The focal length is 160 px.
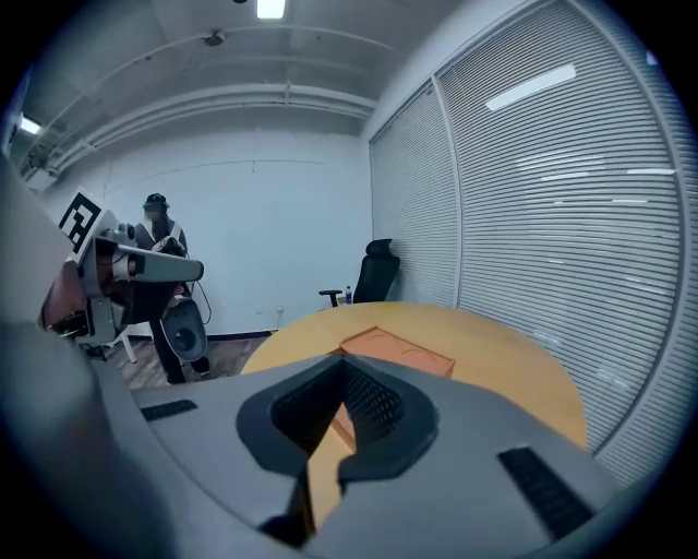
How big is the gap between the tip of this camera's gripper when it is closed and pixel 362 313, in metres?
0.731

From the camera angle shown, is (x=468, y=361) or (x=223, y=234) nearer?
(x=468, y=361)

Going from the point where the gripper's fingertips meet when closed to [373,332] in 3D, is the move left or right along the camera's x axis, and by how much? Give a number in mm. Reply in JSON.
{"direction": "right", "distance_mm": 82}

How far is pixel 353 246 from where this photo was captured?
6.924 ft

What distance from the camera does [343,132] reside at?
6.081ft

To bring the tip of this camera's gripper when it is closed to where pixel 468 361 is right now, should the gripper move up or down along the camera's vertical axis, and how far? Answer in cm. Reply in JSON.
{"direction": "down", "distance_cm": 20.3}

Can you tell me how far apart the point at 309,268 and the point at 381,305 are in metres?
1.295

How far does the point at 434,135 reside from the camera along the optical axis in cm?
89.6

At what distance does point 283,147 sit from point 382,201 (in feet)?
4.677

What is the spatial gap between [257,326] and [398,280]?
71.14 inches

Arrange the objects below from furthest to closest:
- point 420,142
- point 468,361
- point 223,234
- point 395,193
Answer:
point 223,234, point 395,193, point 420,142, point 468,361

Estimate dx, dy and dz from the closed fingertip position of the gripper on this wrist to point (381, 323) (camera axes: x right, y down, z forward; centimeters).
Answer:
(15.0, 15.3, 59.2)

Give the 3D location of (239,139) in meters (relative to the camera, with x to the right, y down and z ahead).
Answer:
(-1.371, -1.731, 1.483)

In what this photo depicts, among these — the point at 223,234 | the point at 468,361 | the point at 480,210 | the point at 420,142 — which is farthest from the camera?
the point at 223,234

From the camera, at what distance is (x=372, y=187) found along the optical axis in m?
1.840

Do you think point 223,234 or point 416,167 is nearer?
point 416,167

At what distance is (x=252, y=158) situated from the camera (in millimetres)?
1590

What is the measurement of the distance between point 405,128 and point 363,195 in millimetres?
960

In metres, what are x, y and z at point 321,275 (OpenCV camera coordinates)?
(-0.344, -0.013, 2.060)

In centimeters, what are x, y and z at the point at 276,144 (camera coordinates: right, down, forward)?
(-90.1, -165.4, 164.3)

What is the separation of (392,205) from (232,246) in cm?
183.8

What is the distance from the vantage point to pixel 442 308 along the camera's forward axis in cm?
84.6

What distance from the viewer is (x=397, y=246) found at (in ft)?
5.001

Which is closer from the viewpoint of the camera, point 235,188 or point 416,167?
point 416,167

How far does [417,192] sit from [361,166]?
120.7 cm

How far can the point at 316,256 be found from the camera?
2.006 m

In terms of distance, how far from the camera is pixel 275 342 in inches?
21.24
